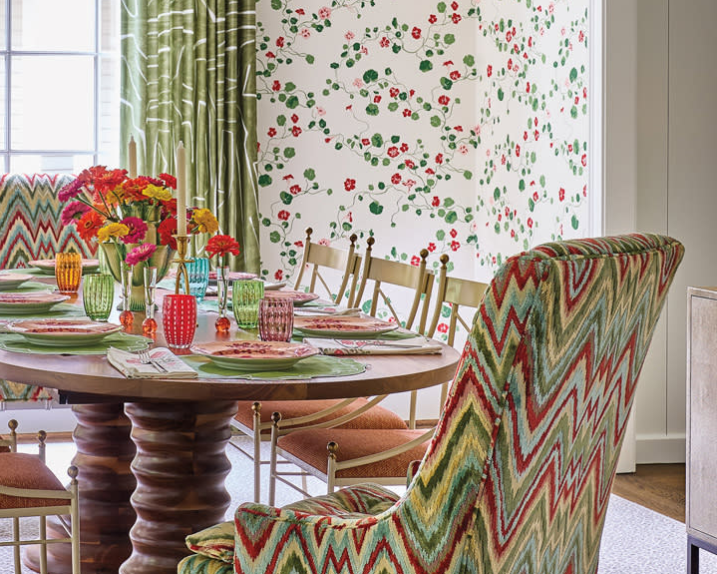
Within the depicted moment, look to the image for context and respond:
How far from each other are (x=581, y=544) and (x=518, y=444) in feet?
1.25

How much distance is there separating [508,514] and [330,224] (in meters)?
4.12

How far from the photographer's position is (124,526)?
4232 millimetres

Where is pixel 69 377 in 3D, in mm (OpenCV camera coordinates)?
(-558, 174, 2980)

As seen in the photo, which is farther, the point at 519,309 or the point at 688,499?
the point at 688,499

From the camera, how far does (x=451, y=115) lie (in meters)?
6.54

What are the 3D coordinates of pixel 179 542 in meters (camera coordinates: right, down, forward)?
(-0.41, 0.58, 3.52)

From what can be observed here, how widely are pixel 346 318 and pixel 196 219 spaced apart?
0.46 metres

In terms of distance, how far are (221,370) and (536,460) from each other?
82 cm

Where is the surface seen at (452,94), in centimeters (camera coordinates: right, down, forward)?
(41, -84, 653)

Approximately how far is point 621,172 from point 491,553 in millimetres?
3178

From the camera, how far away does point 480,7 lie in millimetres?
6500

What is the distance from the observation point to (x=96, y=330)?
351cm

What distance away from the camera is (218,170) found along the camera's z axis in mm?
6239

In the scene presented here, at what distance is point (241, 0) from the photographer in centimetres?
623

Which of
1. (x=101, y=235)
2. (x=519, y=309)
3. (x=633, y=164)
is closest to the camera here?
(x=519, y=309)

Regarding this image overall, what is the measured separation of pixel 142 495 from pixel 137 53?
2992mm

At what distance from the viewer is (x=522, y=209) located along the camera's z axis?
20.1 feet

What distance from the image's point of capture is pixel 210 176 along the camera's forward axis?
6.26m

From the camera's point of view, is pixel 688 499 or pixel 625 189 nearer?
pixel 688 499

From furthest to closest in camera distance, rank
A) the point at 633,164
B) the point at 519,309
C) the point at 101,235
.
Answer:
the point at 633,164 → the point at 101,235 → the point at 519,309

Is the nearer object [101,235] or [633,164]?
[101,235]

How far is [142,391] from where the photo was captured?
115 inches
